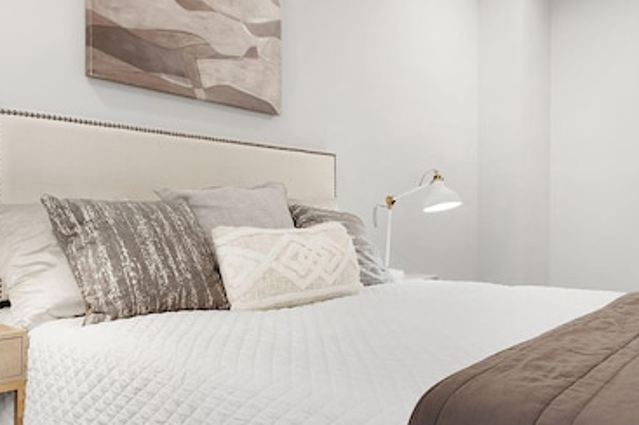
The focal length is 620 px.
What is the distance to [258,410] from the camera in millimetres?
1031

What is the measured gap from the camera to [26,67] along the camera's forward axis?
2.15 m

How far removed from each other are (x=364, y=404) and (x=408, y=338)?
1.35ft

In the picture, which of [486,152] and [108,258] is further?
[486,152]

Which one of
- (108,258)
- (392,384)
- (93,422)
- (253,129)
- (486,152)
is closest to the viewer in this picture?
(392,384)

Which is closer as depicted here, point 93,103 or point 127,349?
point 127,349

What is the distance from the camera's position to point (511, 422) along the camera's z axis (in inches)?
29.4

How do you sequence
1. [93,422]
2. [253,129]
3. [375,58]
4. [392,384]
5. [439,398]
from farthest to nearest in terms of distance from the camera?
[375,58] → [253,129] → [93,422] → [392,384] → [439,398]

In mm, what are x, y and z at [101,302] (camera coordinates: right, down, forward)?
(-568, 241, 1703)

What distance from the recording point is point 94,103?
2309 millimetres

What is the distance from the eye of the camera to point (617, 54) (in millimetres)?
4167

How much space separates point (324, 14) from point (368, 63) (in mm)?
388

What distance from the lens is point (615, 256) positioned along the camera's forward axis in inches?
162

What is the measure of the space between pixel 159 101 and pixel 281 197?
0.60m

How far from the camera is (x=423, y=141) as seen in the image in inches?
150

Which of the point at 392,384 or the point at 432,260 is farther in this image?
the point at 432,260

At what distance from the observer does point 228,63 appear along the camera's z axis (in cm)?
267

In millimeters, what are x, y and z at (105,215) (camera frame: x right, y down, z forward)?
(-604, 12, 1860)

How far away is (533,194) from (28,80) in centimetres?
321

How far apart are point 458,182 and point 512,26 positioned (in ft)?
3.66

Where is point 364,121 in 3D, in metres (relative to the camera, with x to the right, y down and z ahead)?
(0.26, -0.50, 3.42)

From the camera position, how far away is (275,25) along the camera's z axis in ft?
9.41

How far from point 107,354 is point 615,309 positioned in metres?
1.31
